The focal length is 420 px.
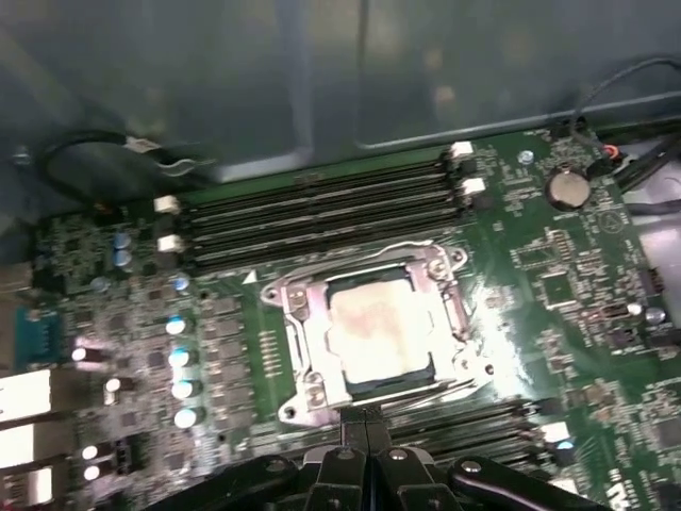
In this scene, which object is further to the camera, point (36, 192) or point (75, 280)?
point (75, 280)

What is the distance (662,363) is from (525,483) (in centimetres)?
15.0

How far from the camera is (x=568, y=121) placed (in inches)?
8.75

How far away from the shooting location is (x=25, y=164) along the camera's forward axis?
0.168m

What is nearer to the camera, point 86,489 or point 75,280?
point 86,489

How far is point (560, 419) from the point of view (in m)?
0.176

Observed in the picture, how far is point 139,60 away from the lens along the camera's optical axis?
0.140 meters

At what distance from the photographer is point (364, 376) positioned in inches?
7.43

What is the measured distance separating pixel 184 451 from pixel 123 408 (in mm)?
35

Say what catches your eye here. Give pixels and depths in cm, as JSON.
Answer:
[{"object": "round coin battery", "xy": [566, 188], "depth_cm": 21.5}, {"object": "cpu cover", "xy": [310, 345], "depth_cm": 19.4}]

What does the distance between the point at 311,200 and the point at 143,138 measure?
0.267 feet

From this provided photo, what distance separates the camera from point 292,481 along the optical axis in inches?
3.95

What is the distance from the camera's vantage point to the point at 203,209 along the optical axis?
21.4 centimetres

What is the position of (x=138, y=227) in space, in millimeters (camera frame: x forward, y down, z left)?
(215, -17, 102)

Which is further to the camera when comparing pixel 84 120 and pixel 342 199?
pixel 342 199

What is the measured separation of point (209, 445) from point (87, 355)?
6.8cm

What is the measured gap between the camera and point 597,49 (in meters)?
0.180

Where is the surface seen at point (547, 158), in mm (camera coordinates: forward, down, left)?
(227, -55, -113)
